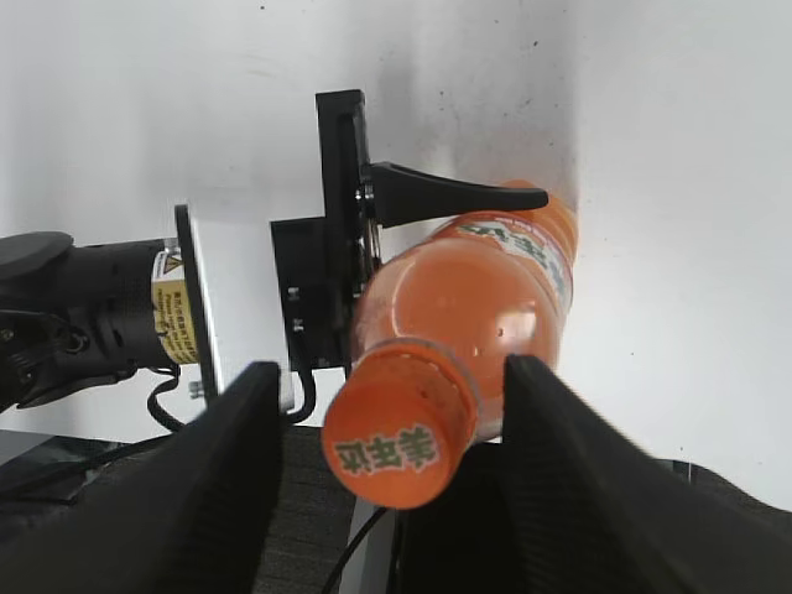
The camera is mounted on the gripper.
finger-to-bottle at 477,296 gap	0.048 meters
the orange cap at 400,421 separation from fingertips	0.007 meters
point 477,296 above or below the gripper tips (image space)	above
